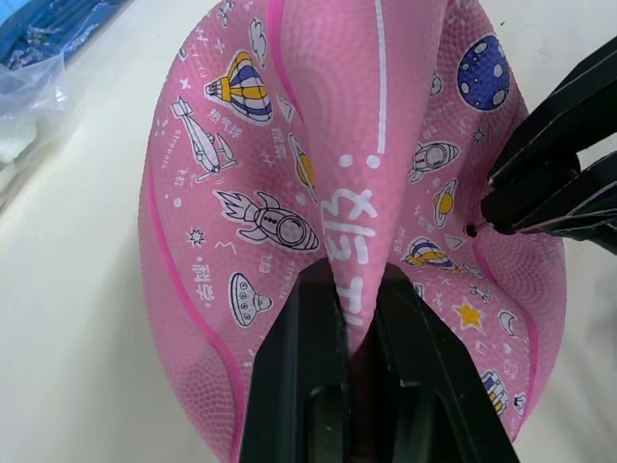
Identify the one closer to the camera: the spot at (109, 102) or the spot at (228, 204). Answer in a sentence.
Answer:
Between the spot at (109, 102) and the spot at (228, 204), the one more in the foreground is the spot at (228, 204).
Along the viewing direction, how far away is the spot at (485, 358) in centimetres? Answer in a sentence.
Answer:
From the viewpoint of this photo, the spot at (485, 358) is 10.9 cm away.
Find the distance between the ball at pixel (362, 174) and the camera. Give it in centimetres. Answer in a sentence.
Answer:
The distance between the lens and the ball at pixel (362, 174) is 6.3 cm.
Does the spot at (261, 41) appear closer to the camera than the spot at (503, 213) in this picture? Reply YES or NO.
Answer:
YES.
